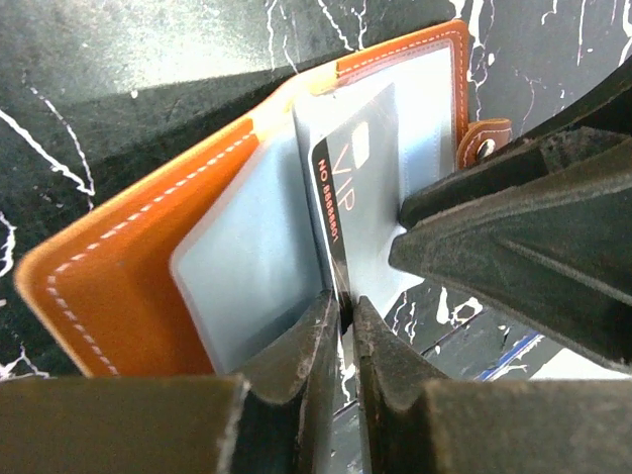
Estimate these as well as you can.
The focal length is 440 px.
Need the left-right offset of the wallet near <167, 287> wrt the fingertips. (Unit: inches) Probably 1.6 inches to the left.
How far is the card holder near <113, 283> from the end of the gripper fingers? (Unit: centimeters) 7.4 centimeters.
